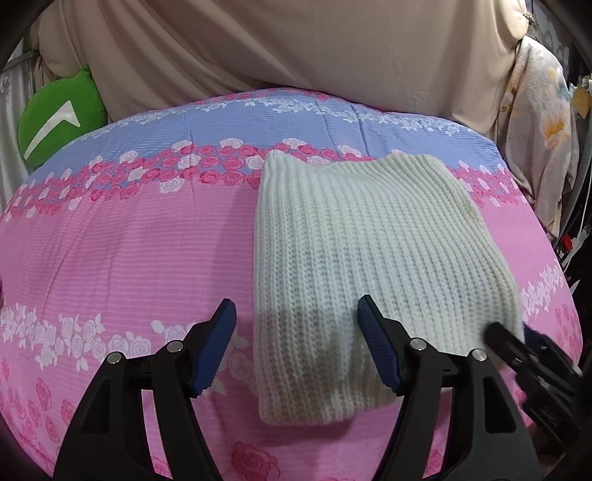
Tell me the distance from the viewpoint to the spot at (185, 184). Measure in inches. Somewhere near 11.4 in.
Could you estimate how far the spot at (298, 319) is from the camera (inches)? That's 5.5 in.
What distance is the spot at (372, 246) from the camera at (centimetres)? It's roughly 17.4 cm from the lens.
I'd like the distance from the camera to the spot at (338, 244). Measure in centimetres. Around 17.4 cm.
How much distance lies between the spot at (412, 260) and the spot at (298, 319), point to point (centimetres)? roughly 10.1 cm
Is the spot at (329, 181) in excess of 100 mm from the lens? yes
